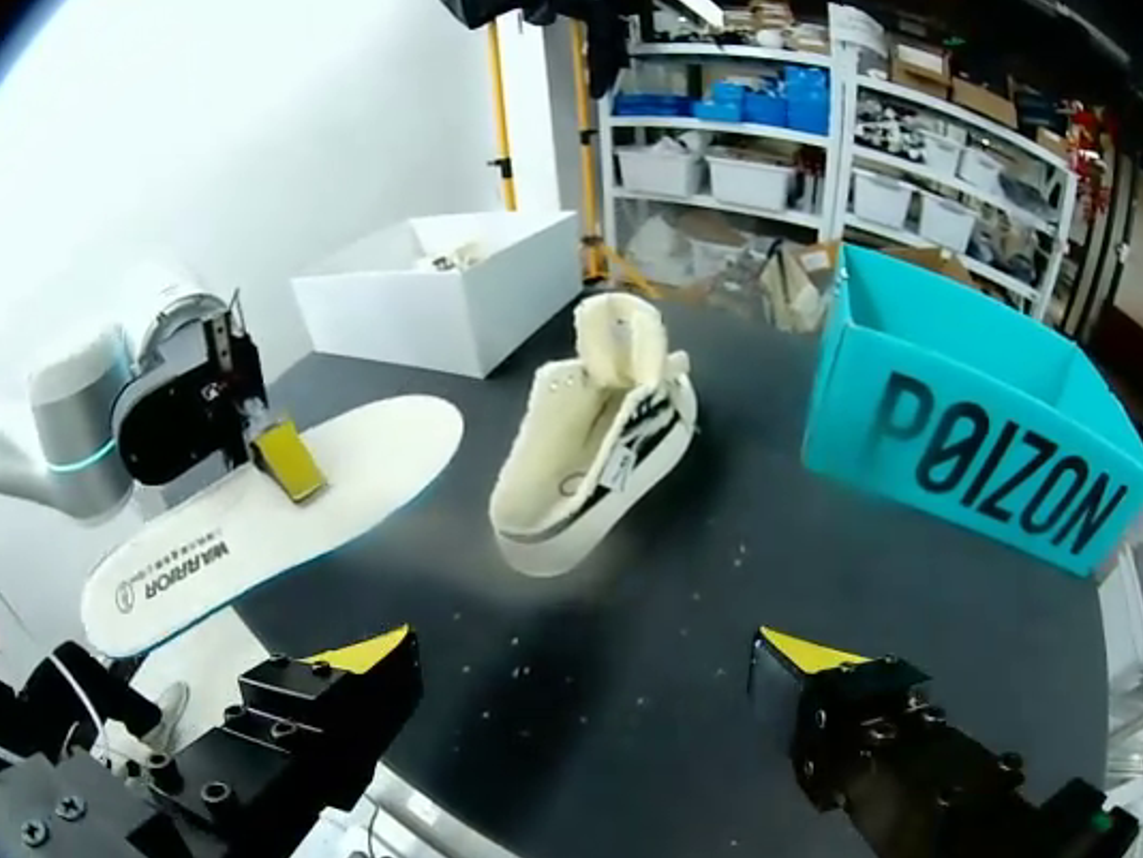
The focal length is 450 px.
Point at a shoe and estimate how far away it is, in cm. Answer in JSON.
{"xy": [583, 426], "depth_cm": 40.0}
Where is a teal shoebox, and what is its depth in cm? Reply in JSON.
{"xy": [955, 409], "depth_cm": 27.2}
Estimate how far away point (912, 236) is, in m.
1.422
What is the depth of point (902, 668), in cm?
6.5
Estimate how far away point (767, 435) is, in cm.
43.5
